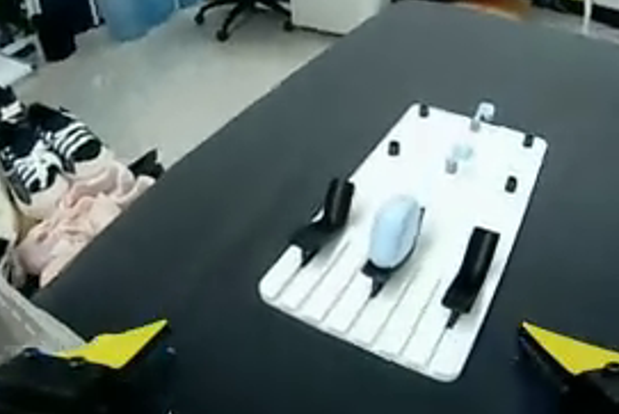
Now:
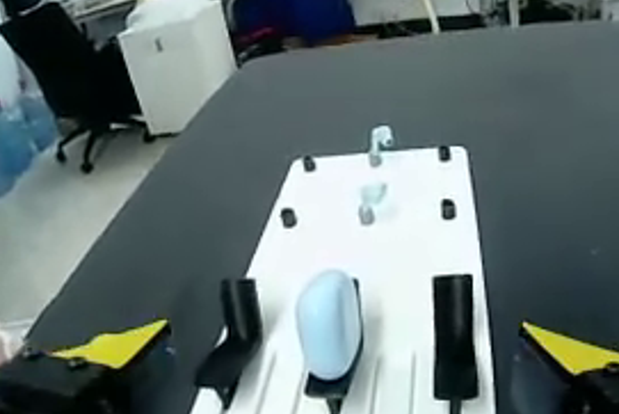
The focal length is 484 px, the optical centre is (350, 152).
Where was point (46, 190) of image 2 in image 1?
[176, 46]
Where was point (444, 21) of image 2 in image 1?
[597, 10]
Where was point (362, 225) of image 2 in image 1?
[445, 172]
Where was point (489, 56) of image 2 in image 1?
[606, 71]
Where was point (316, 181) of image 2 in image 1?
[424, 127]
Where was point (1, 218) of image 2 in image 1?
[124, 59]
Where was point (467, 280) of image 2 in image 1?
[495, 236]
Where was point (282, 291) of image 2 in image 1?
[370, 199]
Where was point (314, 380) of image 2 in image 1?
[369, 264]
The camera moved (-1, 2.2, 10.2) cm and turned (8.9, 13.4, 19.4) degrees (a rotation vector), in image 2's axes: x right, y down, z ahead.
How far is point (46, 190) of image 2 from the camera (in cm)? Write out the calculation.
Same point in image 1: (176, 46)
Lens distortion: too large to triangulate
Estimated depth ≈ 225.0 cm
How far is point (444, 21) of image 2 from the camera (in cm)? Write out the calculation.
Same point in image 1: (597, 10)
Lens distortion: too large to triangulate
Estimated depth ≈ 312.7 cm
